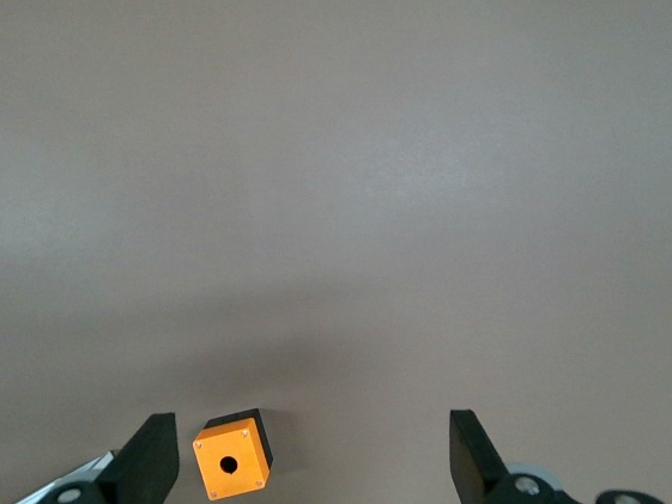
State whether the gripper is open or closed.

The gripper is open.

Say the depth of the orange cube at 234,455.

22.2 in

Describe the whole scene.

A plain, slightly shiny grey-beige surface fills most of the view, with soft reflections and a faint shadow on it. Near the bottom, a small orange and black block with a dark round hole in its face lies between two black gripper fingers.

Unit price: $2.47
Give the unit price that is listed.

The unit price is $2.47.

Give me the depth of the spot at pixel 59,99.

23.7 in

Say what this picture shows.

An orange and black block with a dark round hole sits on a plain greyish surface, near two black gripper fingers at the bottom of the view.

